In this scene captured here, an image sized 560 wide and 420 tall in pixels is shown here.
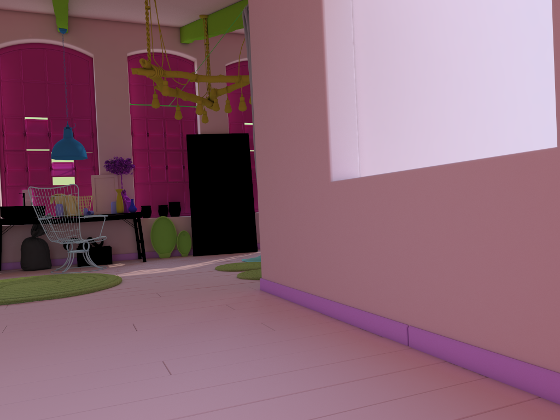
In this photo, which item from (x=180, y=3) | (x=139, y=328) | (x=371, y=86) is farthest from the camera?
(x=180, y=3)

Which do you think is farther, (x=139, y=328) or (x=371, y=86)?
(x=371, y=86)

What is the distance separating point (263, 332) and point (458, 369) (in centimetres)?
123

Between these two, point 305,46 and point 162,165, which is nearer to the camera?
point 305,46

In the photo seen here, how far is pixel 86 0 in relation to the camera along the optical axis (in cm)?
636

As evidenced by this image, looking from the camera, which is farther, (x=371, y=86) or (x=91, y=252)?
(x=91, y=252)

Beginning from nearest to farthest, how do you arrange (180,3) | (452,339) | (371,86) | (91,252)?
1. (452,339)
2. (371,86)
3. (180,3)
4. (91,252)

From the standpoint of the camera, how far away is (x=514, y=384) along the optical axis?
1937 millimetres

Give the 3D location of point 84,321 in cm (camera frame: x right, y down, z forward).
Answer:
(-144, 78, 357)

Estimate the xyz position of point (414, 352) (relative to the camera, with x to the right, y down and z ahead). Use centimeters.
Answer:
(68, 69, 245)

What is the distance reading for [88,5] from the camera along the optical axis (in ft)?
22.2

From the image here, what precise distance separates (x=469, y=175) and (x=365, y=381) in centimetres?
100

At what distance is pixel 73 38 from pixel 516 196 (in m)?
8.12

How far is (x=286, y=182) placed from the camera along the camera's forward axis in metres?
3.94

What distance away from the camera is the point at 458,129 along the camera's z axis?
380 cm

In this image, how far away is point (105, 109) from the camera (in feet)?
27.2

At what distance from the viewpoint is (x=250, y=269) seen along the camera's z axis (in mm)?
6068

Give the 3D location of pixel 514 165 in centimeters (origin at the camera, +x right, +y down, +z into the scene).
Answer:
(92, -19, 190)

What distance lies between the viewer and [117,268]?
23.2ft

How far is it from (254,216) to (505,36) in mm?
5558

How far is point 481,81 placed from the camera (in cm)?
390

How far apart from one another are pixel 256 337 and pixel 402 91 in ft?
6.81

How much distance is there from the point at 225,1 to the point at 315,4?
2910 mm
